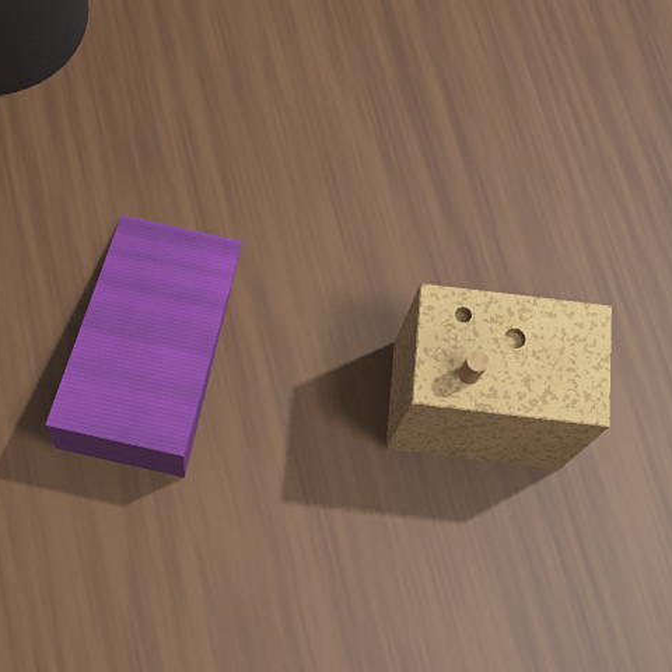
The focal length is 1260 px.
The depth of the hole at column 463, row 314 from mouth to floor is 5 mm.
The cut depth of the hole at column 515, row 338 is 4 mm.
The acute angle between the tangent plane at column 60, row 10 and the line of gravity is 2 deg.
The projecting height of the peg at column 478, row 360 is 14 mm.
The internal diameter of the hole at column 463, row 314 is 6 mm.
